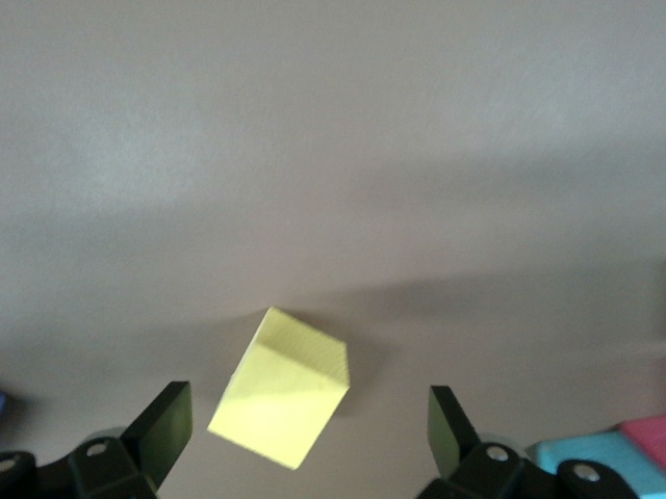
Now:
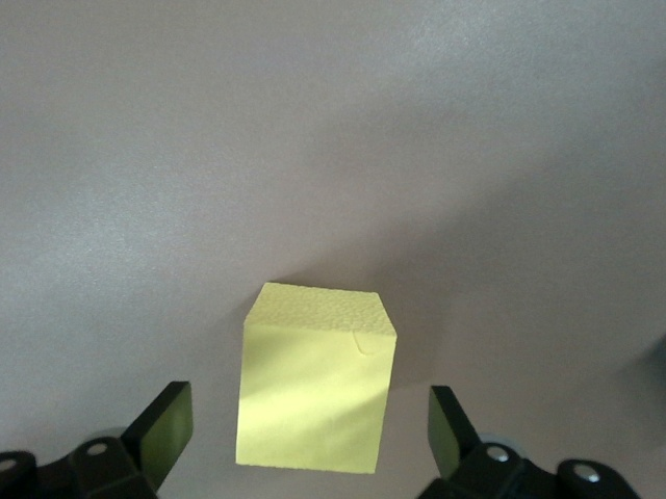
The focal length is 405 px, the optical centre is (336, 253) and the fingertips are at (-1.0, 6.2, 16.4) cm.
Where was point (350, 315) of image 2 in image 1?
[322, 359]
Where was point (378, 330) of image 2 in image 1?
[338, 378]
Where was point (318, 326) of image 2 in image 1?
[300, 362]
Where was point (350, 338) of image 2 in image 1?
[318, 377]
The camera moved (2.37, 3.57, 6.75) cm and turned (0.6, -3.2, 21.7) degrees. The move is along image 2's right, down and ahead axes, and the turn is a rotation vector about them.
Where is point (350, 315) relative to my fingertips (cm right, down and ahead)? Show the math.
In image 1: (322, 359)
Lens distortion: small
With the camera's turn undone = (322, 359) rotated by (-0.6, 3.2, -21.7) degrees = (385, 357)
Shift in y = 357 - 315 = 42 px
Pixels from centre = 357 - 253 = 104 px
Depth = (focal length · move down - pixels from centre · move ahead) / shift = (405 · 3.57 - 104 · 6.75) / 42 = (1445.85 - 702) / 42 = 743.85 / 42 = 17.7 cm
Right of the camera = (x - centre x) · depth / focal length = (350 - 336) · 17.7 / 405 = 0.6 cm
Down from the camera = (y - centre y) · depth / focal length = (315 - 253) · 17.7 / 405 = 2.7 cm
From the fingertips = (right, down, depth) - fingertips = (0.6, 2.7, 17.7) - (-1.0, 6.2, 16.4) = (1.6, -3.5, 1.3) cm
Between the fingers? no
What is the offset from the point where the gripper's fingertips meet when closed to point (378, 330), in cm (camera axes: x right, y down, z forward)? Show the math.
In image 1: (338, 378)
Lens distortion: small
With the camera's turn undone = (338, 378) rotated by (-0.6, 3.2, -21.7) degrees = (407, 369)
Shift in y = 369 - 330 = 39 px
Pixels from centre = 369 - 253 = 116 px
Depth = (focal length · move down - pixels from centre · move ahead) / shift = (405 · 3.57 - 116 · 6.75) / 39 = (1445.85 - 783) / 39 = 662.85 / 39 = 17.0 cm
Right of the camera = (x - centre x) · depth / focal length = (378 - 336) · 17.0 / 405 = 1.8 cm
Down from the camera = (y - centre y) · depth / focal length = (330 - 253) · 17.0 / 405 = 3.2 cm
From the fingertips = (right, down, depth) - fingertips = (1.8, 3.2, 17.0) - (-1.0, 6.2, 16.4) = (2.8, -3.0, 0.6) cm
Between the fingers? no
